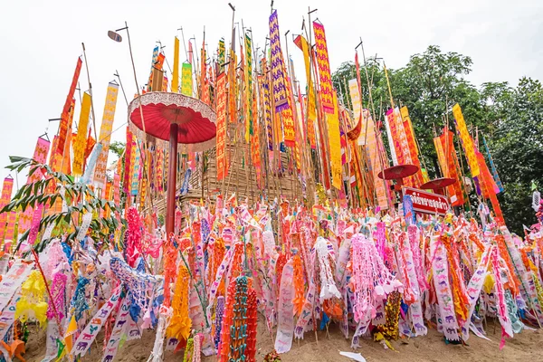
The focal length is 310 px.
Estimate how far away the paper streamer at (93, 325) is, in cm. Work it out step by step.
Opposite edges: (121, 285), (73, 356)
True size ≈ 35.4 cm
Apparent size = √((121 − 73)² + (356 − 285)²) = 86 px
Depth = focal length × true size ÷ apparent size = 310 × 35.4 ÷ 86 = 127.6 cm
